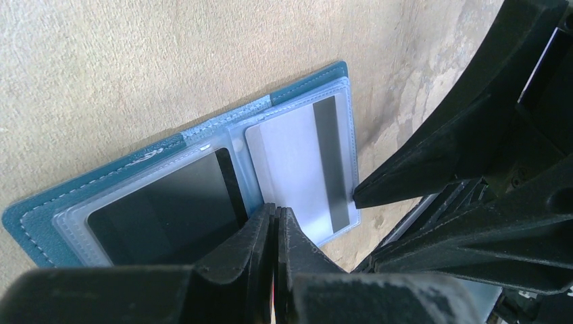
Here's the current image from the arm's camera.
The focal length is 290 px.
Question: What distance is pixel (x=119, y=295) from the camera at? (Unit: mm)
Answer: 31 mm

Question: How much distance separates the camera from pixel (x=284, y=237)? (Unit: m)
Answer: 0.098 m

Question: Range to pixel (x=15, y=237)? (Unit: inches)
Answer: 3.4 in

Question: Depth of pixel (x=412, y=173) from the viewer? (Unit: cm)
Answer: 15.7 cm

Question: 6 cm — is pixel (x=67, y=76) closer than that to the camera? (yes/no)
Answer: no

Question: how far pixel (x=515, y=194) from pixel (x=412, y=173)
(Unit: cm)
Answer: 5.5 cm

